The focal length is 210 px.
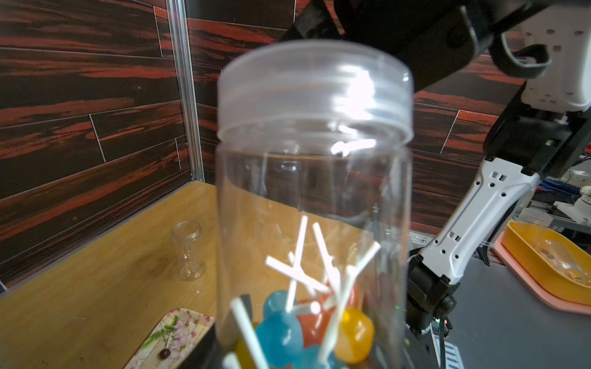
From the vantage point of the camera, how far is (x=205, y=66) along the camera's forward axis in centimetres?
64.6

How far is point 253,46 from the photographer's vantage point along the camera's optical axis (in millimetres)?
585

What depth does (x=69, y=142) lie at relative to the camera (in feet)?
1.43

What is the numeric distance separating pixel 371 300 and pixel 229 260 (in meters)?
0.05

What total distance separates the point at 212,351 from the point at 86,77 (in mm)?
639

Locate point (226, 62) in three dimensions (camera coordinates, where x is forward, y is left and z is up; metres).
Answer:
(0.623, 0.230, 0.351)

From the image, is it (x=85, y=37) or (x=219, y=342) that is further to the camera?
(x=85, y=37)

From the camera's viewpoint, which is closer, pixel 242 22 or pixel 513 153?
pixel 513 153

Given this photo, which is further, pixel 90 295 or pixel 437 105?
pixel 437 105

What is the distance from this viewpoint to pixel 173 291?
0.42 metres

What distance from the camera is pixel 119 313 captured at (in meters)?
0.37

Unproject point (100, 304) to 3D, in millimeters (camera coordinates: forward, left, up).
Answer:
(383, 376, -204)

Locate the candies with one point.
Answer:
(281, 332)

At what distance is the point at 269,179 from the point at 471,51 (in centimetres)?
8.7

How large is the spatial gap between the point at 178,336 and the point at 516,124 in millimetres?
613

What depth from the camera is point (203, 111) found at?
0.71 metres

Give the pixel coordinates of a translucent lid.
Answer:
(315, 92)

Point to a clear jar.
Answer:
(313, 192)

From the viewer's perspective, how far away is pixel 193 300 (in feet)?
1.35

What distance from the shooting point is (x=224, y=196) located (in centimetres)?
7.2
